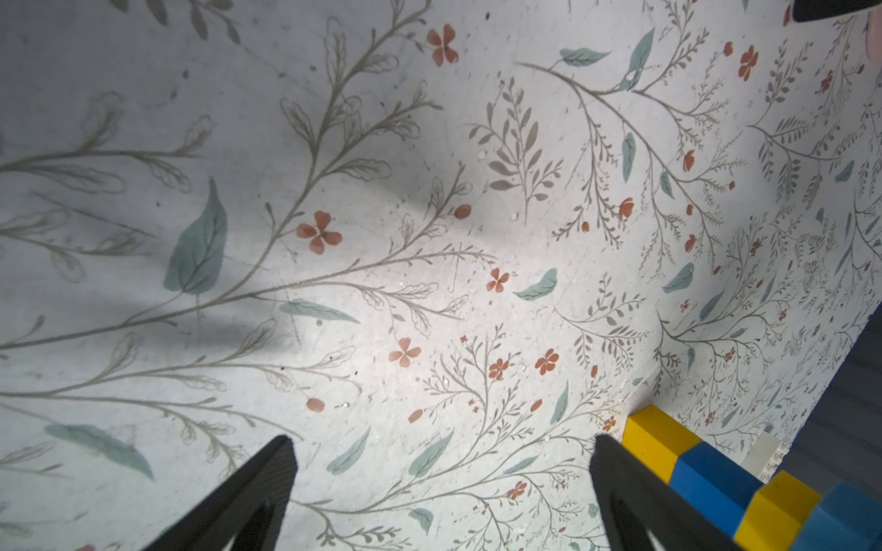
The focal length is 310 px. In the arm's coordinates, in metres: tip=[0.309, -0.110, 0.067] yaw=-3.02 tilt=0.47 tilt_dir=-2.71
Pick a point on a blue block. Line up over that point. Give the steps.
Blue block: at (712, 480)
Going straight down, the gripper lands at: (389, 360)
Error right in the picture ≈ 0.189 m
Error up in the picture ≈ -0.104 m
Picture right, in the arm's axes = (cos(yaw), sin(yaw)) = (cos(-3.02), sin(-3.02)) = (-0.993, -0.121)
Picture up, in the arm's axes = (-sin(yaw), cos(yaw)) = (0.121, -0.993)
Move = error right × picture right + error up × picture up = 0.189 × (-0.993, -0.121) + (-0.104) × (0.121, -0.993) = (-0.200, 0.080) m
New position = tip + move = (0.309, -0.110) + (-0.200, 0.080) = (0.109, -0.030) m
Length of the move = √((-0.200)² + 0.080²) = 0.215 m
Lined up already (within 0.02 m)? 0.215 ≥ 0.02, so no
